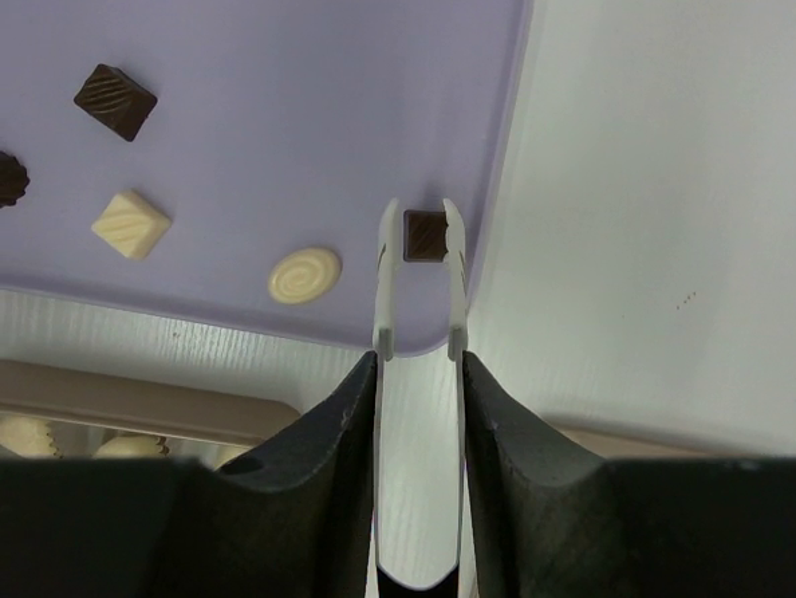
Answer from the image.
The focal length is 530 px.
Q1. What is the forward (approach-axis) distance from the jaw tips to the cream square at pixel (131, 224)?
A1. 11.1 cm

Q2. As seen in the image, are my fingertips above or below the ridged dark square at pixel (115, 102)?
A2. Below

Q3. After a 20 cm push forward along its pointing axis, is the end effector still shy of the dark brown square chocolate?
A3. No

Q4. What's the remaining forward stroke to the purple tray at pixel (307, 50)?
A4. 18.7 cm

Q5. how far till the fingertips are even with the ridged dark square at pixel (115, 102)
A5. 15.2 cm

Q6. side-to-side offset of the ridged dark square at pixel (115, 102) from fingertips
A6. 14.7 cm left

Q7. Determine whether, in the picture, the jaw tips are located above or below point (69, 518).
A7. Above

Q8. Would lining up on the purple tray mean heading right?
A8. No

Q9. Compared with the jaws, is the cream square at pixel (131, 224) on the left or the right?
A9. Left

